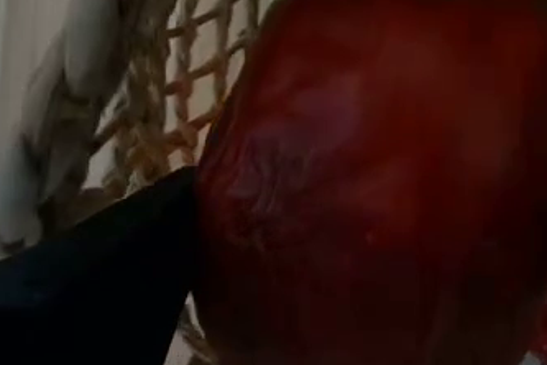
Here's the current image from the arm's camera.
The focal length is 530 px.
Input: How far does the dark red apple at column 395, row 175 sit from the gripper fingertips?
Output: approx. 1.3 in
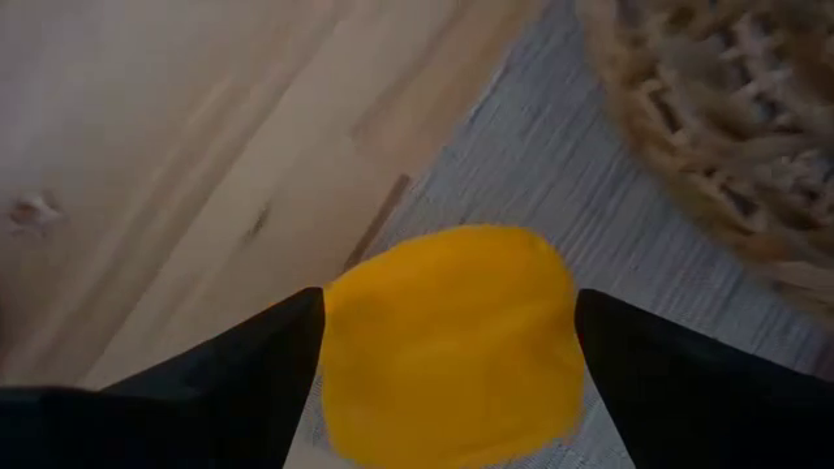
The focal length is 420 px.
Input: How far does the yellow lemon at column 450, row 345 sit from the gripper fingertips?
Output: approx. 1.2 in
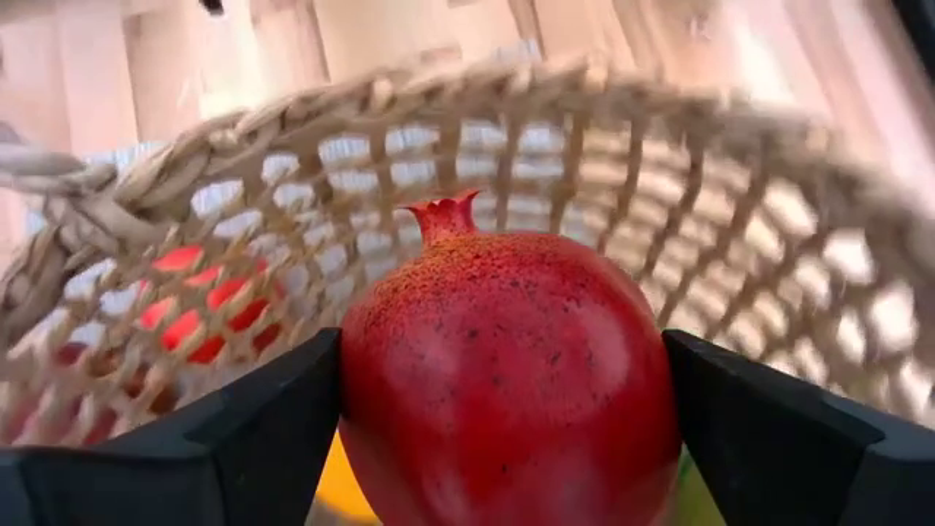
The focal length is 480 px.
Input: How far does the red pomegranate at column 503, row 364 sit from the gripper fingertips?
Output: approx. 1.1 in
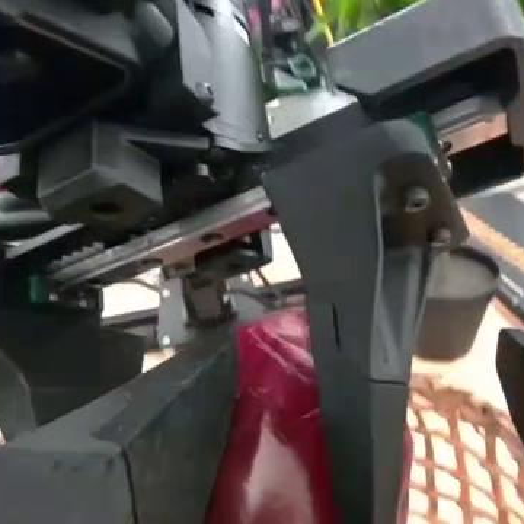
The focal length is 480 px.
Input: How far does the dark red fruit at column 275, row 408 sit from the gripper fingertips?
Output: approx. 1.0 in
